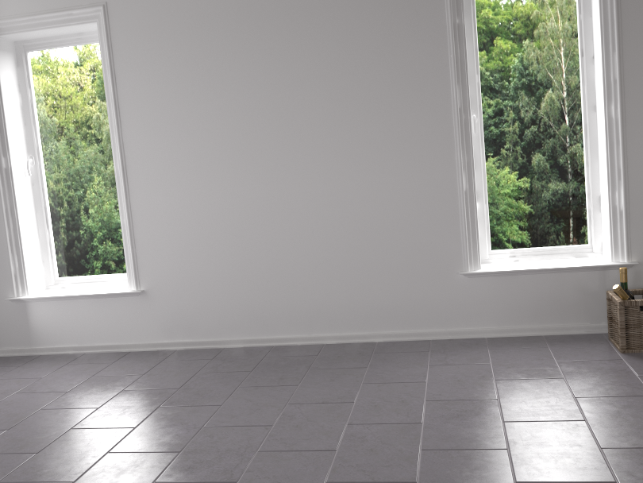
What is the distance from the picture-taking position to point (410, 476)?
2.33 m

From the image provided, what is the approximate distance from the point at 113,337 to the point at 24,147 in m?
1.36

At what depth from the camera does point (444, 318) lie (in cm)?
398

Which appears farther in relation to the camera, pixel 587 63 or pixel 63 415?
pixel 587 63

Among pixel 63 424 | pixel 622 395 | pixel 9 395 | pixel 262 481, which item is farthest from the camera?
pixel 9 395

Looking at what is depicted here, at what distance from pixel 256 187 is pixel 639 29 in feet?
7.18

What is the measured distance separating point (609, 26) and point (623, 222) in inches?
40.1

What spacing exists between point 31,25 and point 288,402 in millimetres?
2783

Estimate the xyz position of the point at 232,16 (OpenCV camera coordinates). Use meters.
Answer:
(-0.50, -1.27, 3.97)

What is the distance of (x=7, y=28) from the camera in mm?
4240

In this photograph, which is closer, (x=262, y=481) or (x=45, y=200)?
(x=262, y=481)

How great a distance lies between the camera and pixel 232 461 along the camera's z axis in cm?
256

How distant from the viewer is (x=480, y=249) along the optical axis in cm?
412

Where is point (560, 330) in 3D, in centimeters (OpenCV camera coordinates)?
(131, 49, 386)

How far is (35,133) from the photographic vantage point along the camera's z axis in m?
4.55

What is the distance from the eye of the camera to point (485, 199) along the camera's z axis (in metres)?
4.10

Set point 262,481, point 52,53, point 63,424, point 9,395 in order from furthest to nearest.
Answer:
point 52,53 > point 9,395 > point 63,424 > point 262,481

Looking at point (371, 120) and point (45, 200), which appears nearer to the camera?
point (371, 120)

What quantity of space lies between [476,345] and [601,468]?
1539 mm

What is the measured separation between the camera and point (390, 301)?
4017 mm

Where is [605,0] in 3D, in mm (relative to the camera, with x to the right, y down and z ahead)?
(1464, -1243, 3641)

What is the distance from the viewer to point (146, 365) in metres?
3.98

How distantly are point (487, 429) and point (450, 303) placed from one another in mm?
1353
